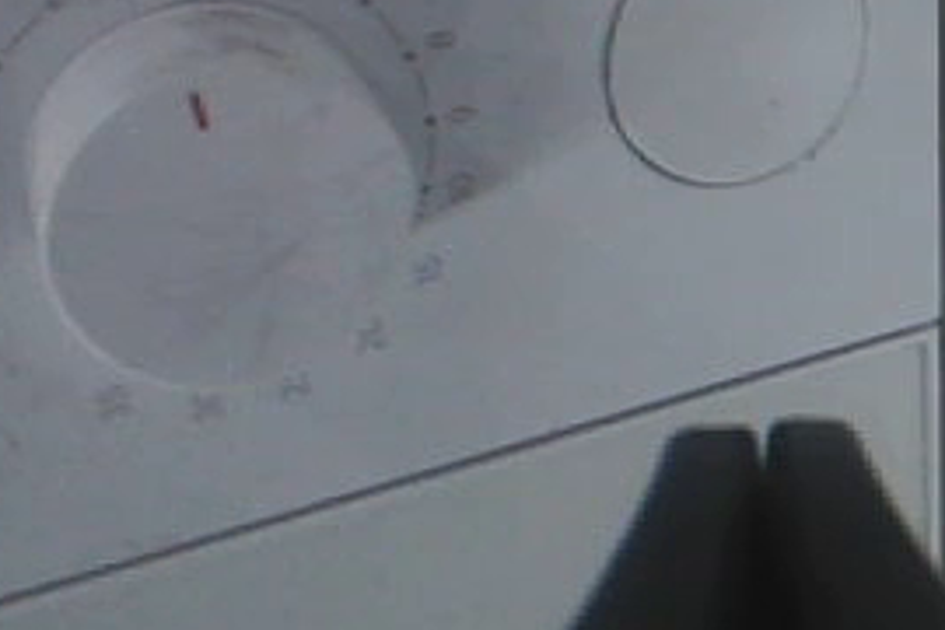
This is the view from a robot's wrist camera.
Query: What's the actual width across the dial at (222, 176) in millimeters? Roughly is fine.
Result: 36 millimeters
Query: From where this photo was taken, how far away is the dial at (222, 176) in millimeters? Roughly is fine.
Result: 174 millimeters
